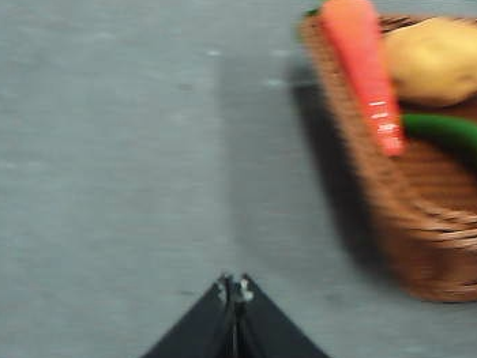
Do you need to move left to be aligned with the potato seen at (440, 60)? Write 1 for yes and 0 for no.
0
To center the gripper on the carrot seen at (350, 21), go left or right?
Right
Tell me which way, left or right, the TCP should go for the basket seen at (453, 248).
Right
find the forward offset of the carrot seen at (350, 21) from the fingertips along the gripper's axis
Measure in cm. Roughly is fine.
Around 33cm
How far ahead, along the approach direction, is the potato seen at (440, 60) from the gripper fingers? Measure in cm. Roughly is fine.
Around 32cm
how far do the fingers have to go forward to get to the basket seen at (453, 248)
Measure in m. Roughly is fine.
Around 0.11m
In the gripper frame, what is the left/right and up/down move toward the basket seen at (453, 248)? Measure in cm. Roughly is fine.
Right 9cm, then down 5cm
